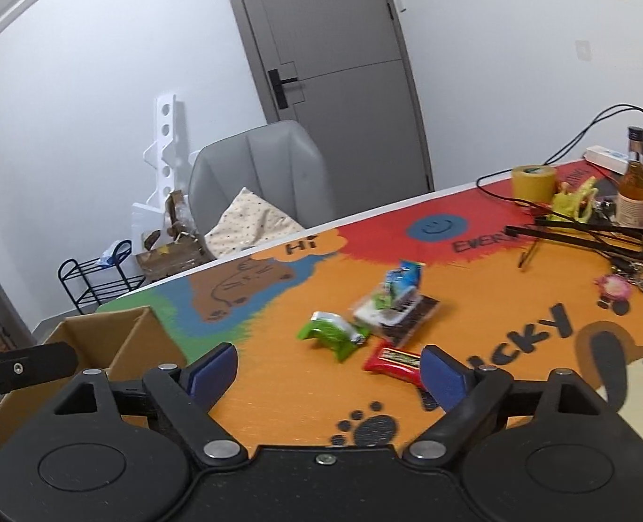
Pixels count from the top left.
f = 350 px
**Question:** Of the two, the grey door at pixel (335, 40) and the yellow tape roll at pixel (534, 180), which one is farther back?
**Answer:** The grey door.

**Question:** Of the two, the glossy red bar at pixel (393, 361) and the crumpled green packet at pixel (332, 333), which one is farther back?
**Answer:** The crumpled green packet.

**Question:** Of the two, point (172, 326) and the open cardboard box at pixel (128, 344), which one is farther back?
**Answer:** Point (172, 326).

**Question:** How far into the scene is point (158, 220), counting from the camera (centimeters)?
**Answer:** ~180.2 cm.

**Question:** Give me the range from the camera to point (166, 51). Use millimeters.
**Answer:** ~1605 mm.

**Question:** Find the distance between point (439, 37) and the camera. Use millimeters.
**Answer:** ~1313 mm.

